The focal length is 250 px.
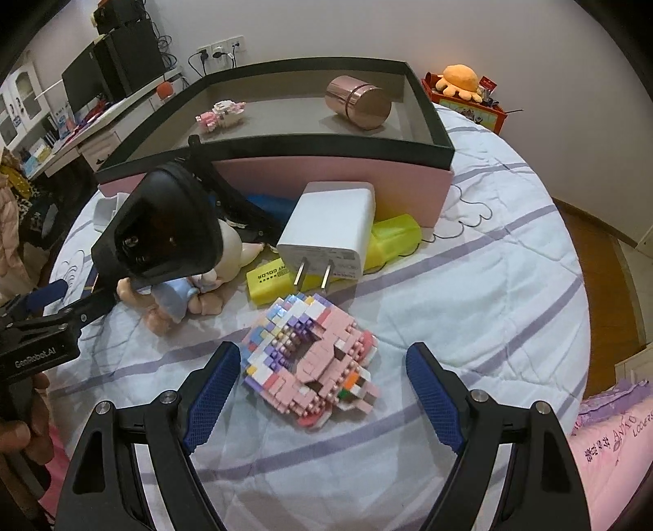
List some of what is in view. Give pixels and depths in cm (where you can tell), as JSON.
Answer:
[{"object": "pink brick model", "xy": [314, 363], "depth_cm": 9.2}, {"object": "orange plush", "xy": [459, 79]}, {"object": "white charger", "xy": [331, 228], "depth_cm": 11.2}, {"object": "rose-gold cylinder", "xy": [359, 102], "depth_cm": 17.9}, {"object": "yellow box", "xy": [260, 282], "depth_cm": 13.1}, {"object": "doll", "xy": [183, 294], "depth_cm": 12.2}]

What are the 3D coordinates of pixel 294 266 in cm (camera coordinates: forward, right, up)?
(12.4, -1.4, 0.7)

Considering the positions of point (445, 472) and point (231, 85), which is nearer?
point (445, 472)

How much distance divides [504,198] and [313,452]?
22.2cm

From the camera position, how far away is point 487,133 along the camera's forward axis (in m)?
0.212

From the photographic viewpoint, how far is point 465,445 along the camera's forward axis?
52mm

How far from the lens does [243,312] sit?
5.19 inches

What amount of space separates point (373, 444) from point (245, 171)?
161mm

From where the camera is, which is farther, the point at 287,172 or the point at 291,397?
the point at 287,172

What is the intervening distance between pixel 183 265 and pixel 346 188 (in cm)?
8.9

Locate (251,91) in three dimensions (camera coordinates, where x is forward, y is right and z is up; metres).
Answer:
(0.270, -0.098, 0.263)

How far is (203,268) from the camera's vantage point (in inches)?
3.53

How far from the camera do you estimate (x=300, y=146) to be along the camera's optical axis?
119 millimetres

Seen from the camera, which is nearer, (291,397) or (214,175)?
(291,397)

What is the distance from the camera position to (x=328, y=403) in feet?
0.312

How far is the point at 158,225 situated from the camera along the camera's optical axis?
0.256 feet

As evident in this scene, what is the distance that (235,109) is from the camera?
0.726ft

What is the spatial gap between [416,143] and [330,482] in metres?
0.164
